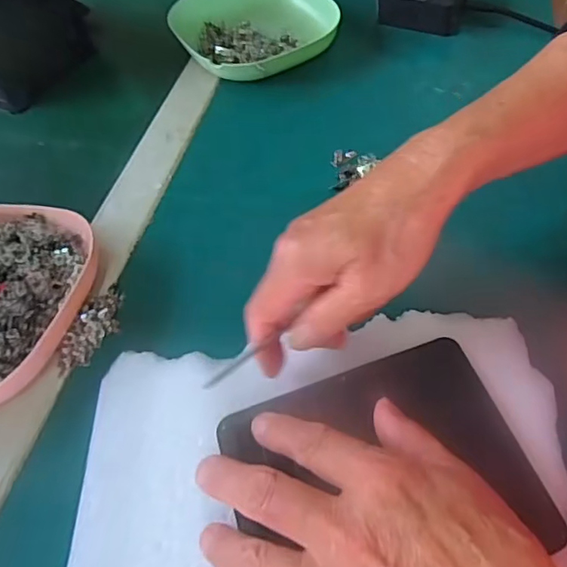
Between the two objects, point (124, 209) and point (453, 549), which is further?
point (124, 209)

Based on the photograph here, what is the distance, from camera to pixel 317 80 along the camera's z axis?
18.62 inches

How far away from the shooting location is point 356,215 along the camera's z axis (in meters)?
0.25

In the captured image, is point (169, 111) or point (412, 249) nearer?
point (412, 249)

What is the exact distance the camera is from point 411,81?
458 mm

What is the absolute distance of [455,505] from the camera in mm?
217

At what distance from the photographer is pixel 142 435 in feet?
1.01

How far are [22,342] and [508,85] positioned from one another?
1.008 feet

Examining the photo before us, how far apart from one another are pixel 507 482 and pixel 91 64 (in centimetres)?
49.4

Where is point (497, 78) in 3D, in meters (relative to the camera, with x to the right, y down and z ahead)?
(0.186, -0.179, 0.437)

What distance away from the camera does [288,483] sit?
239mm

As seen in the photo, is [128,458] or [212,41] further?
[212,41]

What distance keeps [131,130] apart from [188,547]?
13.12 inches

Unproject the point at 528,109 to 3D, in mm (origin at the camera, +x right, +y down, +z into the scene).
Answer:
(123, -87, 252)

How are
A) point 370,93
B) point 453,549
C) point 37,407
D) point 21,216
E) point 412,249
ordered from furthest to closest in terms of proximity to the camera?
1. point 370,93
2. point 21,216
3. point 37,407
4. point 412,249
5. point 453,549

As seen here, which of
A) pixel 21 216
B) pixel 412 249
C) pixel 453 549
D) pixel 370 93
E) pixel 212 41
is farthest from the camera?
pixel 212 41

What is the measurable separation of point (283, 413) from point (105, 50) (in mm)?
425

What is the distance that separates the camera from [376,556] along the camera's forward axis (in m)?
0.21

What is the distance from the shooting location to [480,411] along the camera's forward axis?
288 millimetres

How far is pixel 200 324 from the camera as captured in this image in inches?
14.57

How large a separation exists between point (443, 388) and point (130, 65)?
429mm

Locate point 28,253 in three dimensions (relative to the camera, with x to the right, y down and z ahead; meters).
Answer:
(-0.157, -0.022, 0.378)

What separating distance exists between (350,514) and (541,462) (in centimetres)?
11.1
